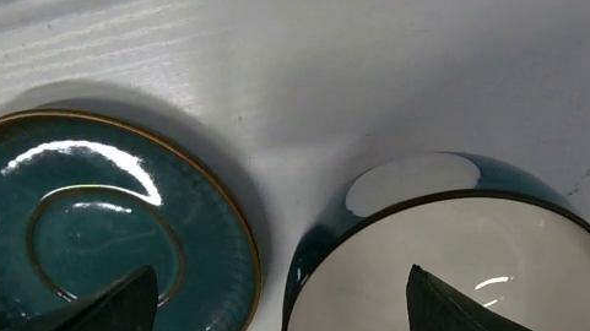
Distance, please: fingertips to the dark teal plate located at <50, 202>. No need to be exact. Answer in a sentence.
The fingertips are 11 cm from the dark teal plate located at <50, 202>.

